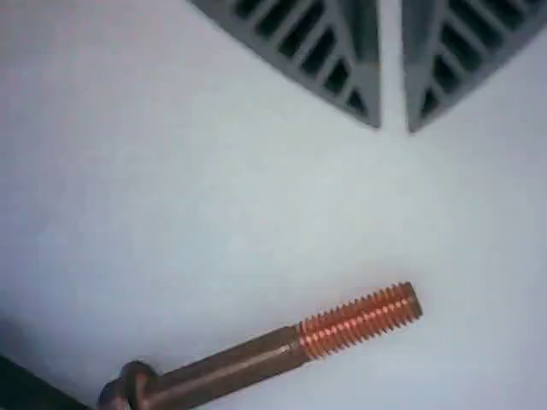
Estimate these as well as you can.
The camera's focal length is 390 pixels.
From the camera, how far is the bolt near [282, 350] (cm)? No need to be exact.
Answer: Estimated at 5 cm.
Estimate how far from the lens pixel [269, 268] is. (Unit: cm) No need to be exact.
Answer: Pixel [269, 268] sits about 5 cm away.
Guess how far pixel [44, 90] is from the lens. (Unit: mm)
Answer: Approximately 47 mm.
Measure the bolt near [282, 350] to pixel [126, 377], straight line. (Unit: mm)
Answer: Around 21 mm.
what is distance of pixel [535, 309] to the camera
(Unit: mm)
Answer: Its depth is about 55 mm.
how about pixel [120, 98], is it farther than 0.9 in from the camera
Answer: Yes.
